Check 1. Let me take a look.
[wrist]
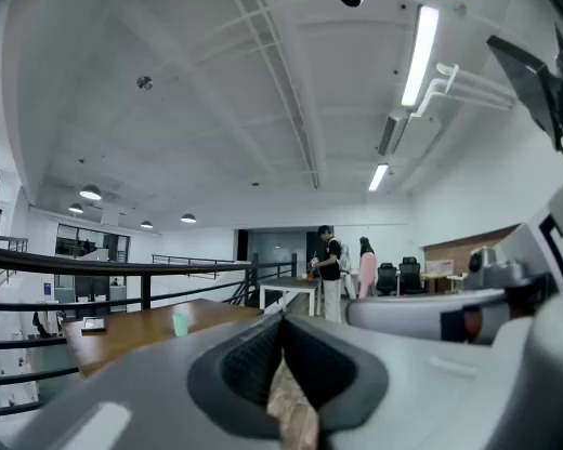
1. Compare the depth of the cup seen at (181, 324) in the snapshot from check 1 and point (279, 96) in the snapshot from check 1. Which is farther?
point (279, 96) in the snapshot from check 1
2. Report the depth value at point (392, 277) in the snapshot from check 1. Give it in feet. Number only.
11.7
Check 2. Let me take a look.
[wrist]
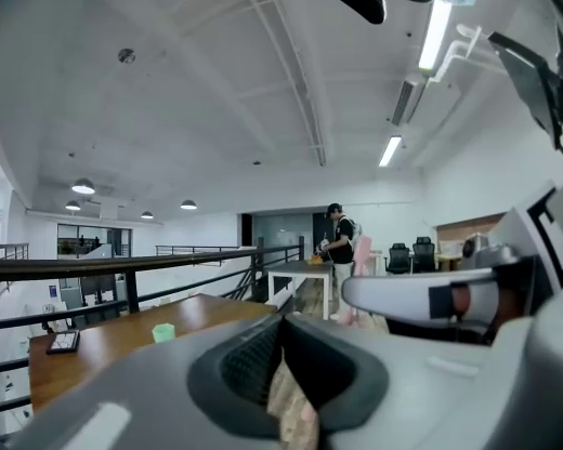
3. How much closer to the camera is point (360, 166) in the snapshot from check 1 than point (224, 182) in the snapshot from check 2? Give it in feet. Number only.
5.1
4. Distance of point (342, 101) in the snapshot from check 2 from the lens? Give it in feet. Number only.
8.0
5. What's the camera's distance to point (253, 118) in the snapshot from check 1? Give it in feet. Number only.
8.7
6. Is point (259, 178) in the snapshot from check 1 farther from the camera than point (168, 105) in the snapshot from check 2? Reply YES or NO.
YES
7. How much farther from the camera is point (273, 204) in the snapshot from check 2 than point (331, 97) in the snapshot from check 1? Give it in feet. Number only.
9.7
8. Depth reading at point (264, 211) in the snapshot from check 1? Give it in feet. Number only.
18.0
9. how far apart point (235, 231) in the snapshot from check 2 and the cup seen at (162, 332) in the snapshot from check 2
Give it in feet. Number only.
16.9
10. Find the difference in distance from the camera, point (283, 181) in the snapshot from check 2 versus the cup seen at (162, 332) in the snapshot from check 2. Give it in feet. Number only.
15.3
